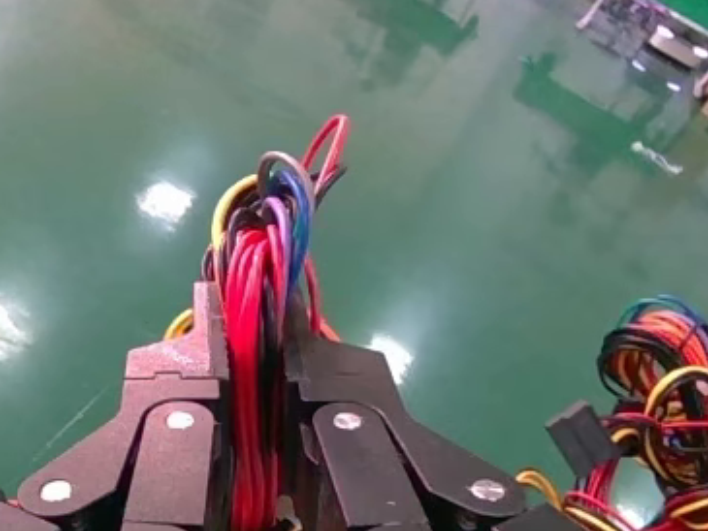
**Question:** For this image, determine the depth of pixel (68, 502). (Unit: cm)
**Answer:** 9.3

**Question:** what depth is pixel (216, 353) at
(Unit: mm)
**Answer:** 131

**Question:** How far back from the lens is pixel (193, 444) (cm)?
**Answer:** 10.6

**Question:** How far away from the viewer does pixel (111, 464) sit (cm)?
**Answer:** 10.1

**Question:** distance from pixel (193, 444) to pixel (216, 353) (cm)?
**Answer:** 2.7

